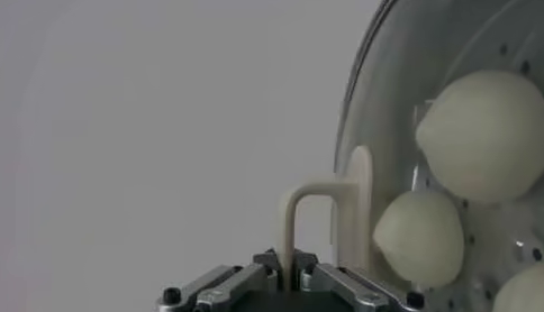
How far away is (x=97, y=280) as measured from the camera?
20.07 inches

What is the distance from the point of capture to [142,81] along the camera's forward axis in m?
0.503

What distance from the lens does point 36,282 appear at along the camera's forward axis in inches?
19.74

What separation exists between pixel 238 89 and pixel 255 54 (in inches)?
2.10

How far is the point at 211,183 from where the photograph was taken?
0.522m

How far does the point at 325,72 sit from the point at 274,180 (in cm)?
16.9

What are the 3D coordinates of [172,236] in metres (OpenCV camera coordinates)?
(-0.141, 0.114, 0.518)

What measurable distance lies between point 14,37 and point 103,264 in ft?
1.062

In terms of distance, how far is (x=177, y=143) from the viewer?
51.6 cm

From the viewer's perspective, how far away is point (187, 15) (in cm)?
50.1

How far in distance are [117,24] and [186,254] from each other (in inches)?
12.85

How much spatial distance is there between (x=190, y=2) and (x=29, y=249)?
0.402 metres

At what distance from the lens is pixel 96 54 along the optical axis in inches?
19.29

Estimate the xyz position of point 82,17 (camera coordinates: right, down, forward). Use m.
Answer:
(-0.249, -0.182, 0.485)

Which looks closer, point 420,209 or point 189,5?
point 420,209

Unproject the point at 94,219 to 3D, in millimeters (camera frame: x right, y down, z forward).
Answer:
(-246, 88, 508)

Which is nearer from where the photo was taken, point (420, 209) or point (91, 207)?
point (420, 209)

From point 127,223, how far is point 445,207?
41.0 cm

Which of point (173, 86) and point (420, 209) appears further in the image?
point (173, 86)

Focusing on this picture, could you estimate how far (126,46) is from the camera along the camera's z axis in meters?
0.495

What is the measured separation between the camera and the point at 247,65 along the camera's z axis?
0.518m
